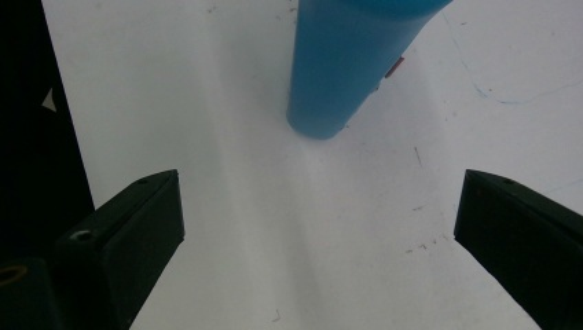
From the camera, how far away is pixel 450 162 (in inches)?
8.91

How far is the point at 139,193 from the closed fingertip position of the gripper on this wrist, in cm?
5.9

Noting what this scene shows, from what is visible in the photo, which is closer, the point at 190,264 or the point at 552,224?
the point at 552,224

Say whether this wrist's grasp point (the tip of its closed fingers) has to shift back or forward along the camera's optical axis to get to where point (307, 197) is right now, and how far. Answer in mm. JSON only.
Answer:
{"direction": "forward", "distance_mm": 107}

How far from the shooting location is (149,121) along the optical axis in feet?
0.725

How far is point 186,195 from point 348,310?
14.2cm

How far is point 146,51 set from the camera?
227 mm

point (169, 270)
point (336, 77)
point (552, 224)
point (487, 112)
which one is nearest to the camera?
point (552, 224)

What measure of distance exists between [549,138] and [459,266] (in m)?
0.123

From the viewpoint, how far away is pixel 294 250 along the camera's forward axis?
215mm

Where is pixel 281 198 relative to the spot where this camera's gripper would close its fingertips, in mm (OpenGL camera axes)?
(-16, -18, -107)

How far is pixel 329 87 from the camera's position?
0.411ft

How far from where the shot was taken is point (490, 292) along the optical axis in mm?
217

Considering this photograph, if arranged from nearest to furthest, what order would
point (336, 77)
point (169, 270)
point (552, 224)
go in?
1. point (552, 224)
2. point (336, 77)
3. point (169, 270)

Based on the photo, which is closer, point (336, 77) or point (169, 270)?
point (336, 77)

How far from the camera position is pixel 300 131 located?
216mm

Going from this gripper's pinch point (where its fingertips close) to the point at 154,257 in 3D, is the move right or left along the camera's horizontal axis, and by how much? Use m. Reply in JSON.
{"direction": "left", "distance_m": 0.045}

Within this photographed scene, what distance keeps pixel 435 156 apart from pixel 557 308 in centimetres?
17.5

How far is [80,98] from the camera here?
221 millimetres

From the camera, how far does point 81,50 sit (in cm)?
22.5

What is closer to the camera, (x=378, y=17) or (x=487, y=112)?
(x=378, y=17)

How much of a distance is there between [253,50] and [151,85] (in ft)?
0.267

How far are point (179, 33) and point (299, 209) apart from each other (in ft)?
0.533

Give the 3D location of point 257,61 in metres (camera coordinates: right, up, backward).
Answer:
(-0.025, 0.079, -0.229)

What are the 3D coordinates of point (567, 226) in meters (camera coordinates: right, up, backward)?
(0.059, -0.013, -0.064)

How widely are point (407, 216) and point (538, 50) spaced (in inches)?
6.84

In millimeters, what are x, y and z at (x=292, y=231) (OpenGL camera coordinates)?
(1, -49, -217)
